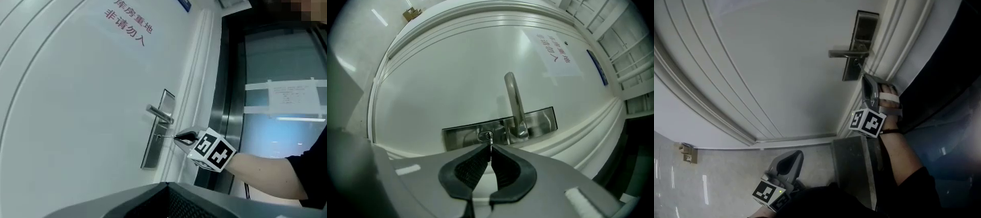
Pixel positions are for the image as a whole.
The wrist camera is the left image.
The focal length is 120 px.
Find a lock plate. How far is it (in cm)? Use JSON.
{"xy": [156, 140], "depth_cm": 46.6}
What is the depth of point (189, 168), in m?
0.592
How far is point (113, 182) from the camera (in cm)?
35.3
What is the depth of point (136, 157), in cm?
41.4
